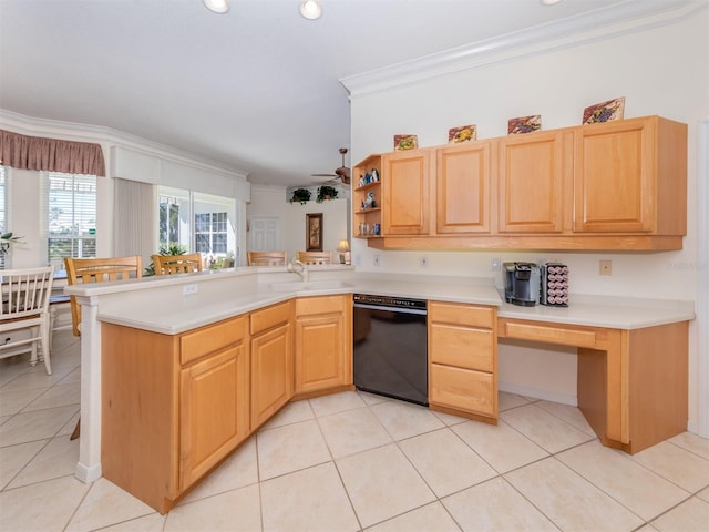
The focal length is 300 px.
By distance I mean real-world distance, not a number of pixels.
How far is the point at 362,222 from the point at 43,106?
416 cm

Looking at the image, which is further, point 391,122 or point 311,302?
point 391,122

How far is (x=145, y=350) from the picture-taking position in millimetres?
1395

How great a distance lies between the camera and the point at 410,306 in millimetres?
2236

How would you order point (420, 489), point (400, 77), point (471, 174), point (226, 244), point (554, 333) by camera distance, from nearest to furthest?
point (420, 489), point (554, 333), point (471, 174), point (400, 77), point (226, 244)

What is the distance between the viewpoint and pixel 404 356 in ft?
7.52

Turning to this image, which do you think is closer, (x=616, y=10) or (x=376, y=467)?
(x=376, y=467)

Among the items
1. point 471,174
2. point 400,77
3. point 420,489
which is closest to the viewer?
point 420,489

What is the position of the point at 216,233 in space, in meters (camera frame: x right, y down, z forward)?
(-3.11, -0.74, 6.71)

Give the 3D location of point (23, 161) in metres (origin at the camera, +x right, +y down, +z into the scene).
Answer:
(-4.29, -1.36, 3.86)

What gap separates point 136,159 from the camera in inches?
183

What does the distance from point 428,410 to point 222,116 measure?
164 inches

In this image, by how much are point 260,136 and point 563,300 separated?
4466 mm

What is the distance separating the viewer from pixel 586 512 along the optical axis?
137 cm

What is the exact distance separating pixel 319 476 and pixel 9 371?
3.34m

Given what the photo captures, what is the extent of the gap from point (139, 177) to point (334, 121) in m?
3.24

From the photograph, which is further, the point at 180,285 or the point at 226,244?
the point at 226,244

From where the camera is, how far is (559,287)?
6.97 ft

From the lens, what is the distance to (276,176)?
7039 millimetres

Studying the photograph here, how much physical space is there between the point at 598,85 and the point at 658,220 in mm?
1103

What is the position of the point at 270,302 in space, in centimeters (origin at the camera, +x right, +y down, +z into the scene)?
(-56, 24, 199)

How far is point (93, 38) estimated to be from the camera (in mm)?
2410

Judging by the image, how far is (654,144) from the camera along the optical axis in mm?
1796
